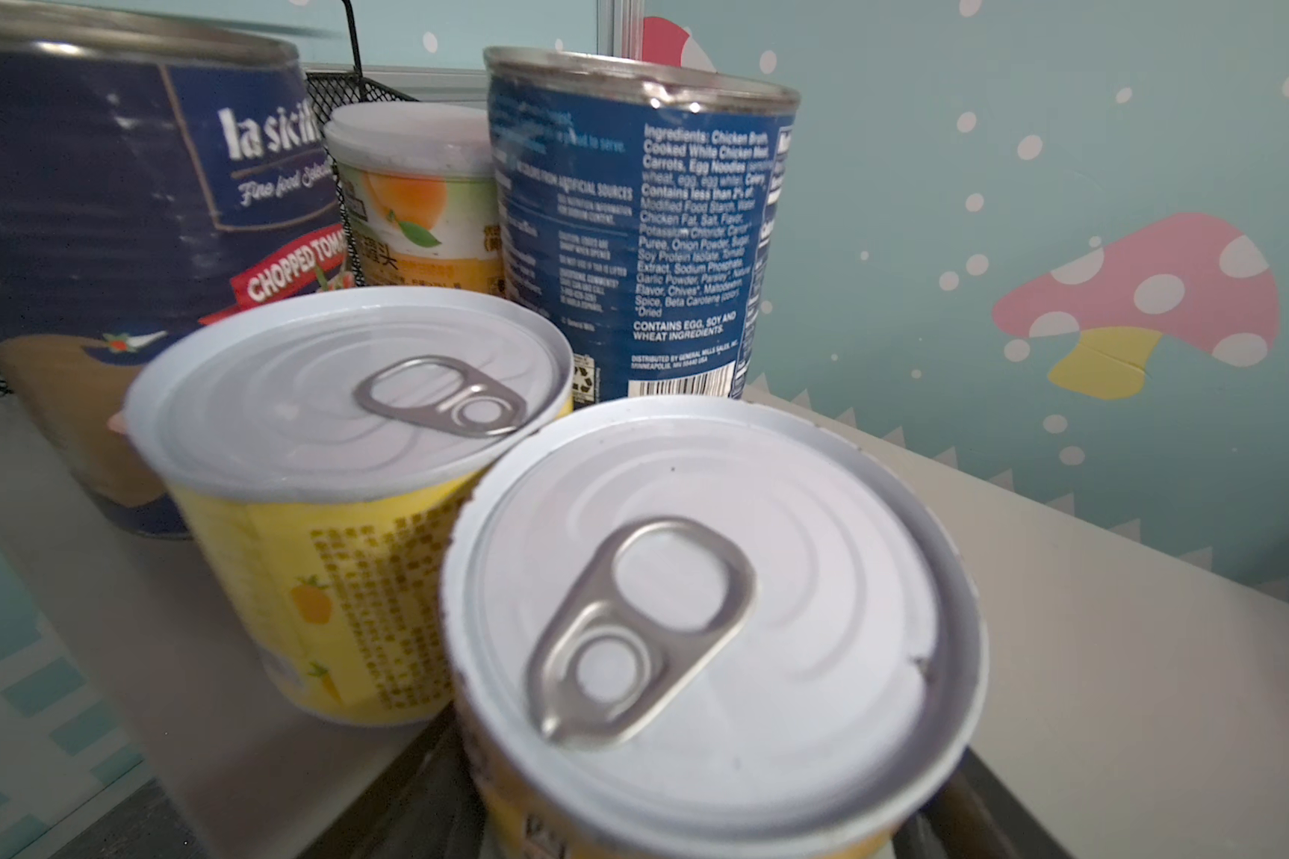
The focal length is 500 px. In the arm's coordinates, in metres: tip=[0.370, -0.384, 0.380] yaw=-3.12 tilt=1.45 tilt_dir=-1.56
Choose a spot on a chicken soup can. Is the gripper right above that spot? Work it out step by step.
Chicken soup can: at (712, 627)
Going straight down, the gripper lands at: (681, 722)
Gap right in the picture ≈ 0.000 m
Gap up in the picture ≈ -0.009 m (measured in the arm's xy plane; from this camera angle, the point appears above the landing spot)
Picture right, in the arm's axes = (cos(yaw), sin(yaw)) = (cos(-3.12), sin(-3.12)) = (-1.000, -0.022)
Picture up, in the arm's axes = (-sin(yaw), cos(yaw)) = (0.022, -1.000)
Move = gap right · picture right + gap up · picture up = 0.000 · (-1.000, -0.022) + (-0.009) · (0.022, -1.000) = (0.000, 0.009) m
Goal = tip + move = (0.370, -0.384) + (0.000, 0.009) = (0.370, -0.375) m
Distance to move = √(0.000² + 0.009²) = 0.009 m
Lined up (within 0.02 m)? 0.009 < 0.02, so yes
